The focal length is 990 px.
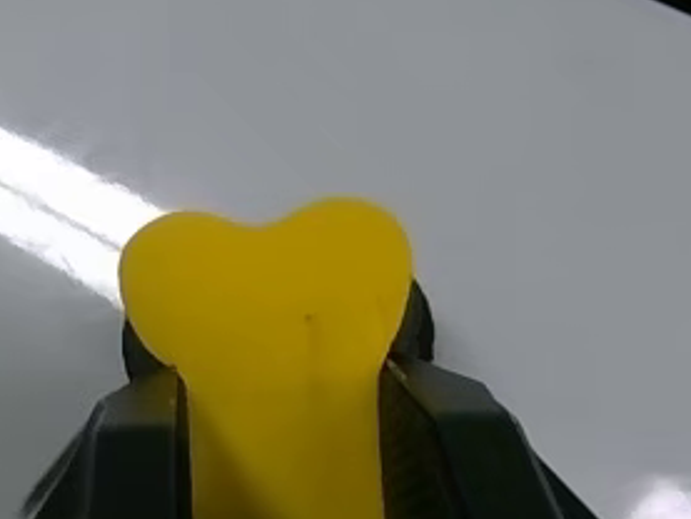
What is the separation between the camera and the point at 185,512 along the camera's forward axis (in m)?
0.073

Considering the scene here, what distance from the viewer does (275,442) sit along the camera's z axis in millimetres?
99

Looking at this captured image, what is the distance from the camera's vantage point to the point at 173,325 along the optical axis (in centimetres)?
10.2

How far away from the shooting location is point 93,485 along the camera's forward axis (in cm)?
7.1

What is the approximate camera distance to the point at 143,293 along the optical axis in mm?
102

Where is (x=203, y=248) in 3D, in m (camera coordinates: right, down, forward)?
(-0.015, -0.001, 0.105)

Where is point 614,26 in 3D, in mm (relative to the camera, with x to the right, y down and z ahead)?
(38, -33, 150)

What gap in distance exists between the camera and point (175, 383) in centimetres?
9.4

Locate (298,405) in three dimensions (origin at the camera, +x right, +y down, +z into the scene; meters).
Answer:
(-0.005, 0.015, 0.100)

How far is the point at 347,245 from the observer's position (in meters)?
0.106

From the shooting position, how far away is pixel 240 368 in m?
0.101

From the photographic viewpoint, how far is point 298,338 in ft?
0.336

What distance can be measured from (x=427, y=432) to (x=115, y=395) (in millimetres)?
30
